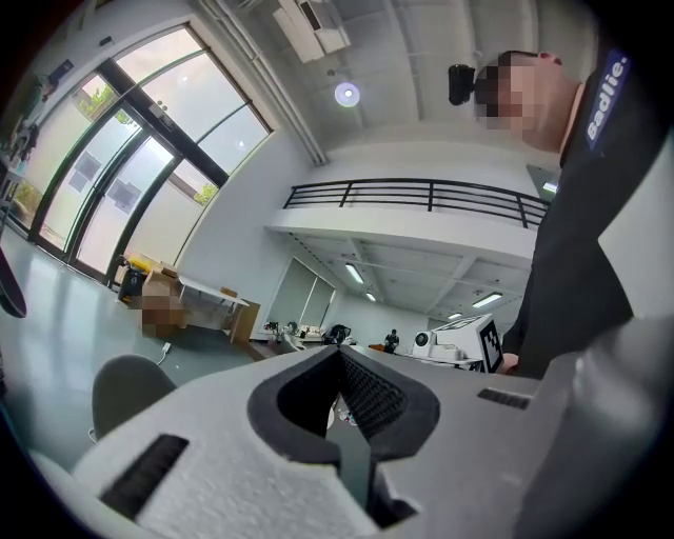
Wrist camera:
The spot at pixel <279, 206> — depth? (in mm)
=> 3415 millimeters.
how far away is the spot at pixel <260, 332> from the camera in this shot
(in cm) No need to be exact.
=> 357 centimeters.
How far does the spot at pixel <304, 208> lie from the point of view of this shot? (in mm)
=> 2864 millimeters.
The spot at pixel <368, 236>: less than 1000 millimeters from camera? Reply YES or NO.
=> NO.
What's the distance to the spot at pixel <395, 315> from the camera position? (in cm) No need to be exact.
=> 601 centimeters.
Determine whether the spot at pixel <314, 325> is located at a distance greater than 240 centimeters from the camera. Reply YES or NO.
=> YES.
